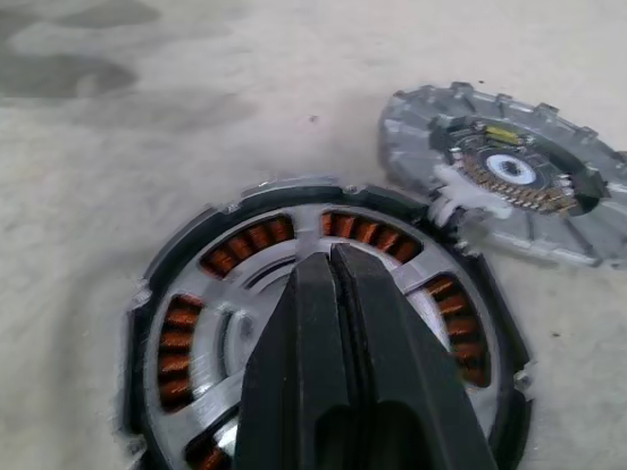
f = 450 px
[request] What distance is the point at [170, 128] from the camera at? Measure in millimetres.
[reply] 184 millimetres
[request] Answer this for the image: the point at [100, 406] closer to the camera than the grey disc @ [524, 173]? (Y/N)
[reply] Y
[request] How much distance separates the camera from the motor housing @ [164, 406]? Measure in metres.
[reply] 0.099 metres
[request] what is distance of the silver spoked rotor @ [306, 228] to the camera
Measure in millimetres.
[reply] 122 millimetres
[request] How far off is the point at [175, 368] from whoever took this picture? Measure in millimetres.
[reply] 104 millimetres
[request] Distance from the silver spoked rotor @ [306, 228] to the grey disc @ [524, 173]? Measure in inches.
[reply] 3.4 inches
